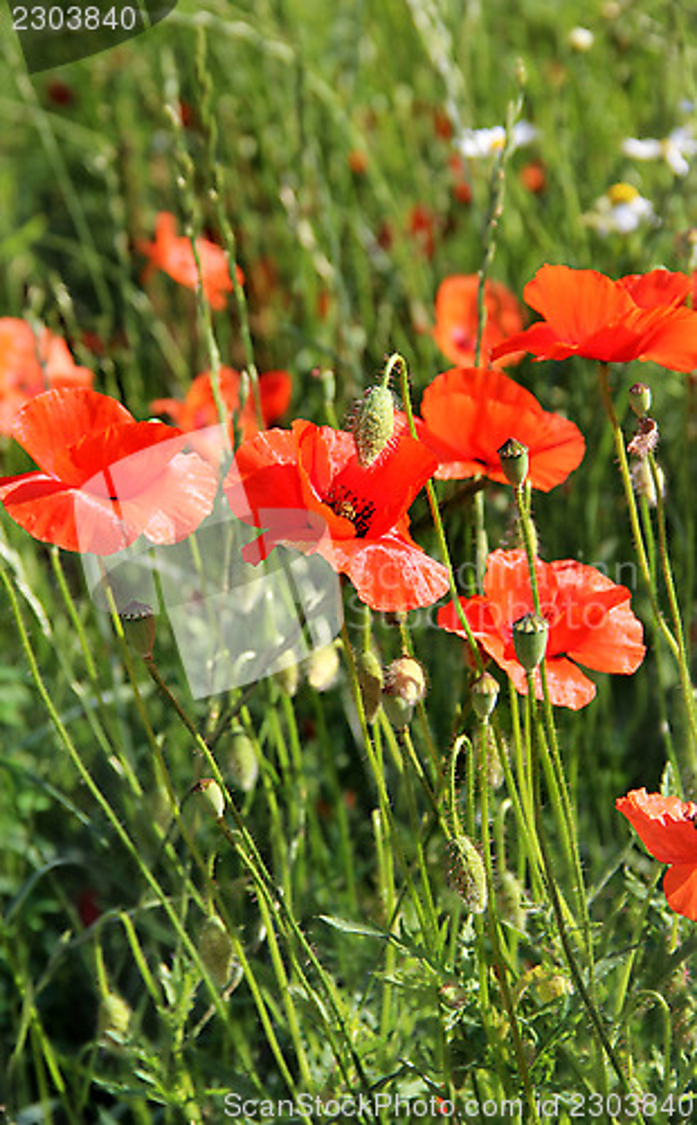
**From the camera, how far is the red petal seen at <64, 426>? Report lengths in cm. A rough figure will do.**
Close to 53cm.

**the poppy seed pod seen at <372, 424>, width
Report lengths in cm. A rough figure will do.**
The poppy seed pod seen at <372, 424>: about 1cm.

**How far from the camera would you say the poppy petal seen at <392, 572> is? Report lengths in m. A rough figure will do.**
About 0.51m from the camera.

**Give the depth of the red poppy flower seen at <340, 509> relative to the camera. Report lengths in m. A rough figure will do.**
It's about 0.55m away.

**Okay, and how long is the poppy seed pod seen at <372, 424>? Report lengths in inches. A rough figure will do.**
Looks like 1in.

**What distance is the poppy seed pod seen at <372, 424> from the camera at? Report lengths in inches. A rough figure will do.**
About 20in from the camera.

